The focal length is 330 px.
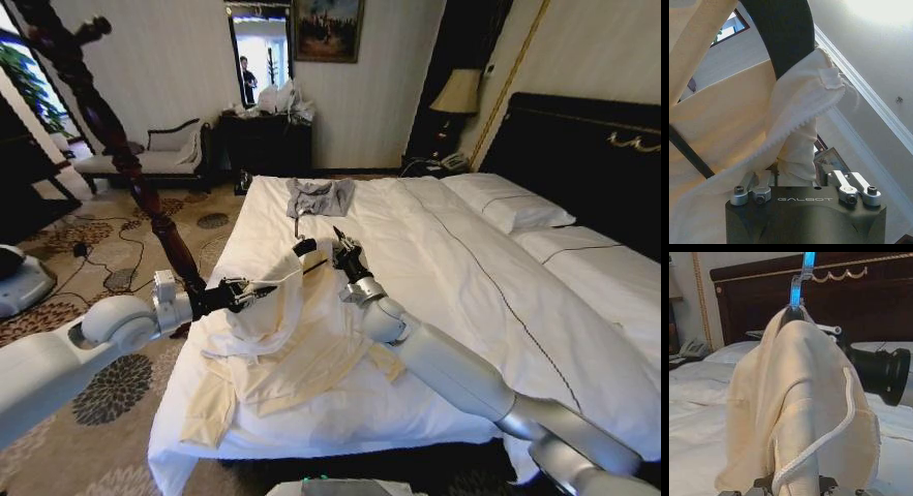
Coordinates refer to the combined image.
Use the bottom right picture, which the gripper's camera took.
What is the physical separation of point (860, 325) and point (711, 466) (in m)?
1.42

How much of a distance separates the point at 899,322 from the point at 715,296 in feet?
4.53

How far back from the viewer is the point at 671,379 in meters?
1.61

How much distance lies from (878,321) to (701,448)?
53.59 inches

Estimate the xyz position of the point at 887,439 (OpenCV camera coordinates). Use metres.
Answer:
(0.256, 0.176, 0.875)

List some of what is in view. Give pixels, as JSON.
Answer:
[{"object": "shirt", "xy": [795, 396]}]

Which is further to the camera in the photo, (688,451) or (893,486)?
(688,451)

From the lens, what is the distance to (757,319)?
7.702 ft

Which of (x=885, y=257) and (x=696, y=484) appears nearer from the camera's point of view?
(x=696, y=484)

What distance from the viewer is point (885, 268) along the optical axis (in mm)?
1845

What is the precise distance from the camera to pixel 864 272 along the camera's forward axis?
1.91 m

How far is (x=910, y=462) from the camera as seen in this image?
0.77 m

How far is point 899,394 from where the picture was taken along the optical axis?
37.5 centimetres

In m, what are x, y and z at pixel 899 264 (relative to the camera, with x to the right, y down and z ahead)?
(0.565, -0.566, 1.806)

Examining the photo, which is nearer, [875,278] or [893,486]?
[893,486]

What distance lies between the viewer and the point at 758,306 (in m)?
2.31

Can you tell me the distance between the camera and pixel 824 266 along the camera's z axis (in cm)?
200.8

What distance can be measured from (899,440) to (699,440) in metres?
0.58
